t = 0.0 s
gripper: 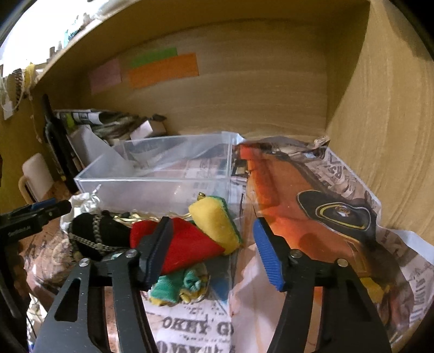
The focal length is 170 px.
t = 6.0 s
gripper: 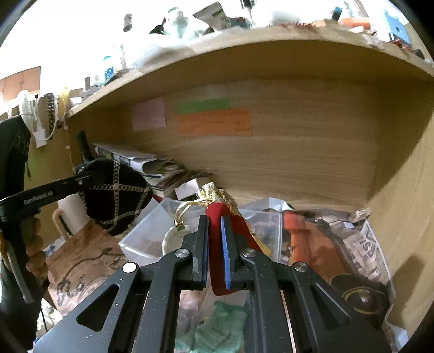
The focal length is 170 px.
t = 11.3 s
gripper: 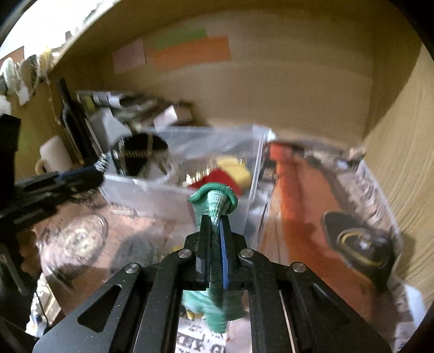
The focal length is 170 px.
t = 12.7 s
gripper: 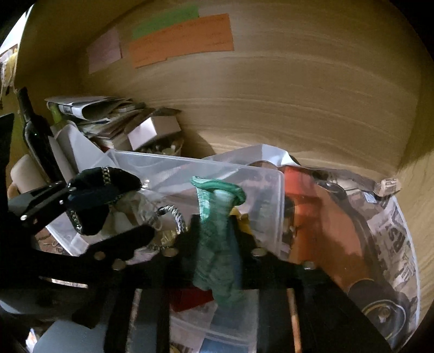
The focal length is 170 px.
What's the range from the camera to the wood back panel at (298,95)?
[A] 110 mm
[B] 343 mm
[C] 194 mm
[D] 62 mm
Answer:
C
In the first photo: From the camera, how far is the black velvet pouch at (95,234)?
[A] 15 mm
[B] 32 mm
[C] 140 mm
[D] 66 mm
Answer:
C
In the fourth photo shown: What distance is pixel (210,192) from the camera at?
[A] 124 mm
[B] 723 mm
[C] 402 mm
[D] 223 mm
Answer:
A
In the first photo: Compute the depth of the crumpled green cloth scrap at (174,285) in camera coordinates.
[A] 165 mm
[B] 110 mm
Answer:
B
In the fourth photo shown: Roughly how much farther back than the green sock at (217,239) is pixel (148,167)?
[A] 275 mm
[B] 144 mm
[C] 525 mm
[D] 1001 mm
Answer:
B
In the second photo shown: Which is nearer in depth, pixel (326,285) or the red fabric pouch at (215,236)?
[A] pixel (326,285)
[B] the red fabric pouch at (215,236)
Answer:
A
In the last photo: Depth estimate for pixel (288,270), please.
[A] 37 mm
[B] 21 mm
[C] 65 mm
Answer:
C
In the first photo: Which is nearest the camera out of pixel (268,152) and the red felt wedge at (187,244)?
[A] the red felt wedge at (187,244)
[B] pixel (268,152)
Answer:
A
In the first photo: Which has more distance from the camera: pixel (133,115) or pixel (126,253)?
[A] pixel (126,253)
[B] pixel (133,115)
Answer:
B
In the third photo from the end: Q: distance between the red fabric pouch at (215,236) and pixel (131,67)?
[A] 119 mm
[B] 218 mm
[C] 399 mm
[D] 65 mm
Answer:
B
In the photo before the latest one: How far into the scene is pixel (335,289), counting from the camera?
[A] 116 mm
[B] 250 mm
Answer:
A
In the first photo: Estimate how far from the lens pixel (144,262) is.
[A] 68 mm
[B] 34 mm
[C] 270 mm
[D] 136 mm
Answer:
A
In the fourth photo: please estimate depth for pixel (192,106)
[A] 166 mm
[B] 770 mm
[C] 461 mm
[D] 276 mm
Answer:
D
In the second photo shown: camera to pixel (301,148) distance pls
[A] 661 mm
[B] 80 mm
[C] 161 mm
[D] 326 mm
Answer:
D
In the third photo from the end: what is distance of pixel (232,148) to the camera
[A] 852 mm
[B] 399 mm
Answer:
B
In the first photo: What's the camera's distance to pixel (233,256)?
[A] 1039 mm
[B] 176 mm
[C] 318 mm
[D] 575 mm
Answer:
B
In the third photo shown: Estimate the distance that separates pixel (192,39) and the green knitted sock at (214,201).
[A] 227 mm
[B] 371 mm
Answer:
B
